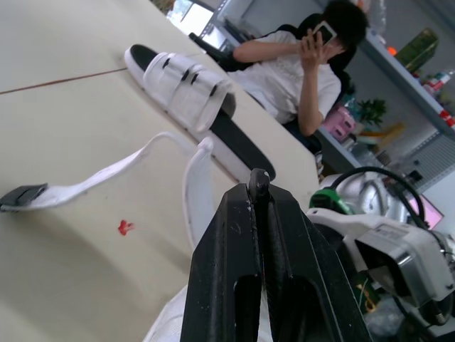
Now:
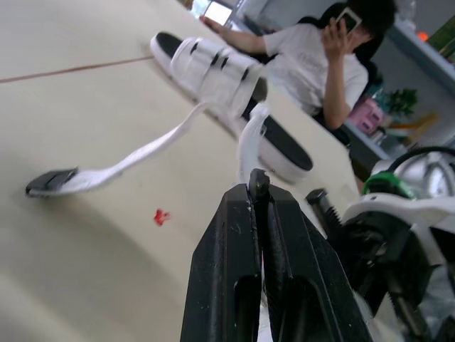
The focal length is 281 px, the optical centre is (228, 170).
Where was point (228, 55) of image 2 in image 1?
[198, 72]
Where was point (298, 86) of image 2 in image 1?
[274, 93]
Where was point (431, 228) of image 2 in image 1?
[355, 240]
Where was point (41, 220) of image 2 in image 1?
[11, 233]
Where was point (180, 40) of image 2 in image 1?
[154, 53]
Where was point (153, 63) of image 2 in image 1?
[127, 75]
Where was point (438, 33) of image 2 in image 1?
[405, 48]
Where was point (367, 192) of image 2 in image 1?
[313, 205]
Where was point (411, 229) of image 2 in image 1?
[343, 240]
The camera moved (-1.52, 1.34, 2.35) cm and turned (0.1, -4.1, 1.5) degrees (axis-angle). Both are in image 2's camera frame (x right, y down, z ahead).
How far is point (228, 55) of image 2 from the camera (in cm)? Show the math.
In image 1: (198, 72)
Lens distortion: small
Corrected for the turn = (198, 72) rotated by (-0.1, 4.1, -1.5) degrees = (216, 74)
Disparity in y = 74 - 55 = 19 px
Pixels from centre = 74 - 170 = -96 px
Depth = (focal length * move down - pixels from centre * move ahead) / disparity = (281 * 1.34 - (-96) * 2.35) / 19 = (376.54 - (-225.6)) / 19 = 602.14 / 19 = 31.7 cm
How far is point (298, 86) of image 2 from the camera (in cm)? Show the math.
In image 1: (274, 93)
Lens distortion: small
Corrected for the turn = (274, 93) rotated by (-0.1, 4.1, -1.5) degrees = (293, 91)
Disparity in x = 293 - 298 = -5 px, too small to triangulate
Depth: about 113.5 cm
